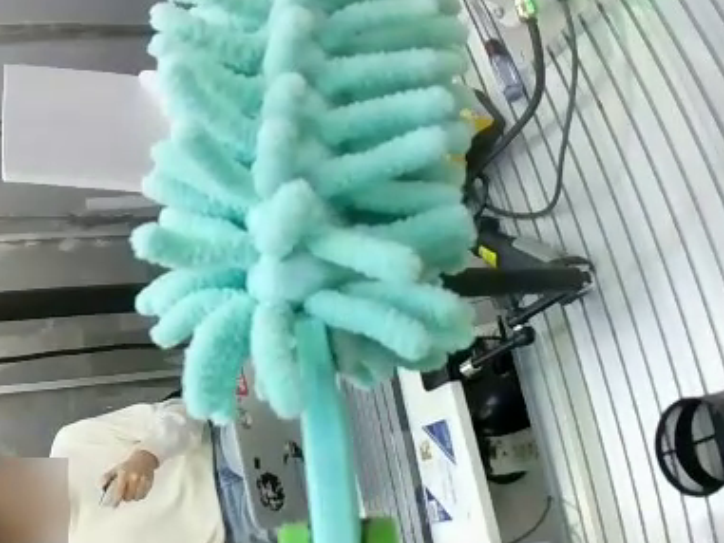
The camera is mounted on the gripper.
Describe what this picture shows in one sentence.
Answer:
A fluffy teal duster is held up close to the camera in a sideways view of a workspace, with a ribbed pale surface, black cables and equipment, and a person in a cream top behind it.
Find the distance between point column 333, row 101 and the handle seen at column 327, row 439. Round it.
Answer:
8 cm
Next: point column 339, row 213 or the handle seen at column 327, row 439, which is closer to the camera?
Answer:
The handle seen at column 327, row 439
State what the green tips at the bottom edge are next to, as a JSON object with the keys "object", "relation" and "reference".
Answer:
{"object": "green tips", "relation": "next to", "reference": "teal duster handle"}
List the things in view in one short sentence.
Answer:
In view are a teal duster, green gripper tips, black cables, a black clamp-like fixture, a black open-framed round object, a grey panel with stickers, a white panel with blue triangles, and a person in a cream top.
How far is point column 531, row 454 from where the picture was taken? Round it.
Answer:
66 cm
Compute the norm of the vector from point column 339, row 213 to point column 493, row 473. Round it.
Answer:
57 cm
